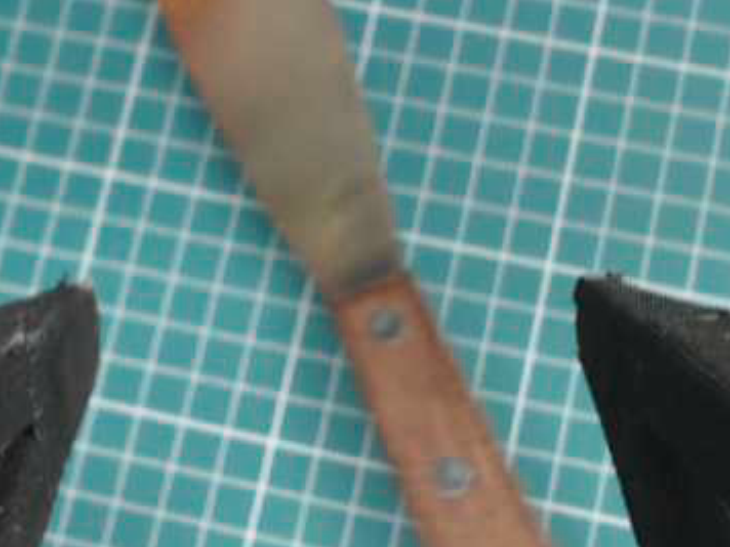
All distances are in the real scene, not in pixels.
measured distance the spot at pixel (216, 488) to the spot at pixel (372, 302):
5 centimetres
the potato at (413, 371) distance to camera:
can't see any potato
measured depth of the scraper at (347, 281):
28 centimetres
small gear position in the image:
can't see any small gear
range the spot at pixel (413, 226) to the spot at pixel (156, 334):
6 centimetres
